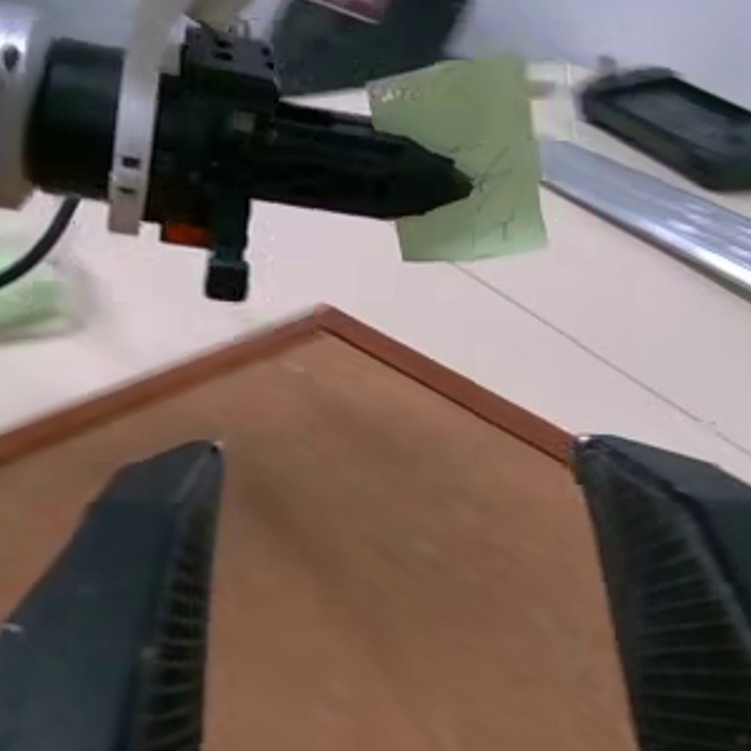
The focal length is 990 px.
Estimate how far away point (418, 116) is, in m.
0.332
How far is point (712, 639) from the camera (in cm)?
7.0
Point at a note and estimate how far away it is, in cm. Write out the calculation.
Position in the image: (470, 159)
Endpoints: (447, 61), (469, 260)
Size in the image = √((469 − 447)² + (260 − 61)²) = 200 px
Physical size ≈ 6.8 cm
Distance = focal length × physical size / size in the image = 990 × 6.8 / 200 = 33.7 cm
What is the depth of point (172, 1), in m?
0.284
